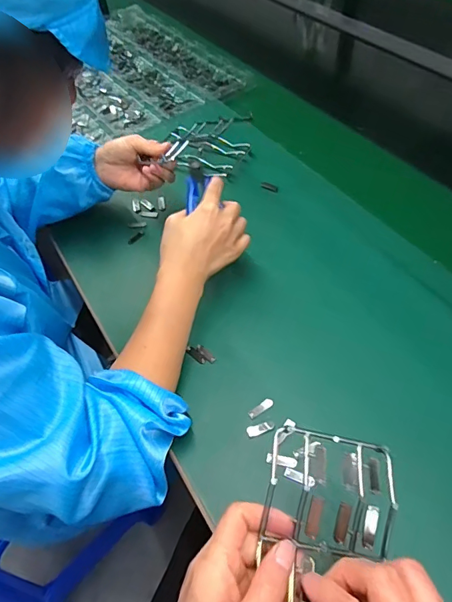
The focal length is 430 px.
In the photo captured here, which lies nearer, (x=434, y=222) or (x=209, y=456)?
(x=209, y=456)

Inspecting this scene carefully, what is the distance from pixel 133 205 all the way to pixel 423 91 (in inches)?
57.48

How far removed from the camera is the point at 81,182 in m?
0.570

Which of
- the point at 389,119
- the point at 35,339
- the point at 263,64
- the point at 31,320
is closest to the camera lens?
the point at 35,339

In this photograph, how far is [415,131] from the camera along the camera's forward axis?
1651 mm

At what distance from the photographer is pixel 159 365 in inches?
16.97

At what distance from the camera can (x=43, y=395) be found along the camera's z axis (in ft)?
1.143

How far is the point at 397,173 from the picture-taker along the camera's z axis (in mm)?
679

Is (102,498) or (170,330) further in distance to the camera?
(170,330)

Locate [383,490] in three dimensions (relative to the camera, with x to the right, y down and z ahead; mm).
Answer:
(110, 132, 299)

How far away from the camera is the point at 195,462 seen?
0.417 meters

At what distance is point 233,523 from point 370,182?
0.554 metres

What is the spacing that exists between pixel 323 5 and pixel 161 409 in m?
2.009

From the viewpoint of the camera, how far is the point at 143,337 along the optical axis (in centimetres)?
42.9

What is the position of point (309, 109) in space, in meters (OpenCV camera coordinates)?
(0.155, -0.358, 0.801)

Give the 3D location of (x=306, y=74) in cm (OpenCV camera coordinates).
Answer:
(36.7, -103.6, 195.8)

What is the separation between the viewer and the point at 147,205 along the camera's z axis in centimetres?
64.5

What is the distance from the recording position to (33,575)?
98.9 centimetres

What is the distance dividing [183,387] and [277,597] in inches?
9.27

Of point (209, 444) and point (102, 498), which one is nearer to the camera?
point (102, 498)

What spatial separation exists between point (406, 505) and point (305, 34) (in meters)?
2.109

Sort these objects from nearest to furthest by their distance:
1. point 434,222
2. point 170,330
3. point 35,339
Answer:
point 35,339 → point 170,330 → point 434,222

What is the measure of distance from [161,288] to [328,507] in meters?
0.255
